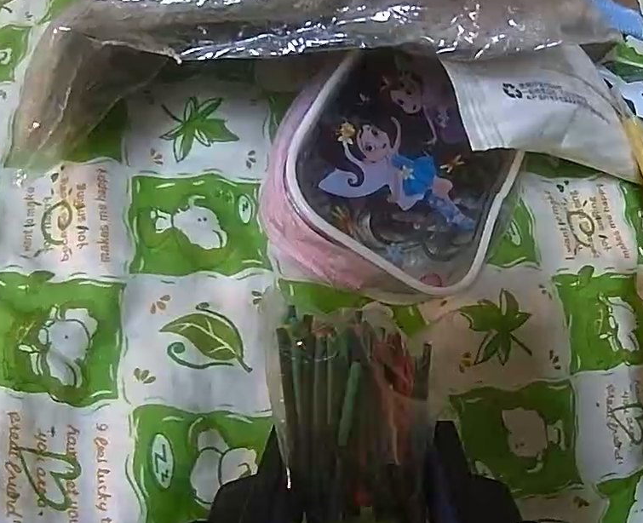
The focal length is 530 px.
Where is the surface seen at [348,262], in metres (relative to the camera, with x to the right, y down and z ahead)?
(0.007, 0.000, 0.144)

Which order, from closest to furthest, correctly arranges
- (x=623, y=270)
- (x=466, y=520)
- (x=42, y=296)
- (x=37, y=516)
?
(x=466, y=520) → (x=37, y=516) → (x=42, y=296) → (x=623, y=270)

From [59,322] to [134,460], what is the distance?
0.043 m

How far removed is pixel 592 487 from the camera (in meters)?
0.139

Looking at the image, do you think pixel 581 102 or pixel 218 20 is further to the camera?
pixel 581 102

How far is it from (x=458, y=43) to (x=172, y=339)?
107 mm

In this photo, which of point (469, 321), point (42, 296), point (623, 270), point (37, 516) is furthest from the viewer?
point (623, 270)

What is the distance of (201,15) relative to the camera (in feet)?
0.366

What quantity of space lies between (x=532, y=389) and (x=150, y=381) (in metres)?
0.112

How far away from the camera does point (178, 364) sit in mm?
138

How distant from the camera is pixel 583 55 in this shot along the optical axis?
0.170m

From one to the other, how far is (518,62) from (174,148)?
0.109 metres

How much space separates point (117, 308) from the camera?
0.140 meters

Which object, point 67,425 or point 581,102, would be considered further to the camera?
point 581,102

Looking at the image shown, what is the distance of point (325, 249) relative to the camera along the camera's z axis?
0.467 ft

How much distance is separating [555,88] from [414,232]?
0.203 ft

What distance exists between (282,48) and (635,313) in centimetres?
15.3

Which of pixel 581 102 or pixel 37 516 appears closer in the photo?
pixel 37 516

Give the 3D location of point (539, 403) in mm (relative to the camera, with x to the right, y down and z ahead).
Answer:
(67, 43, 148)

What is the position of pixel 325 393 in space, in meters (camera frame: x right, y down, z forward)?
(0.001, 0.024, 0.097)

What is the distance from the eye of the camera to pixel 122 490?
0.382ft

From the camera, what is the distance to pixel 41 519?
10.3 cm

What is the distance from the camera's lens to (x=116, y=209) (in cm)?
15.1
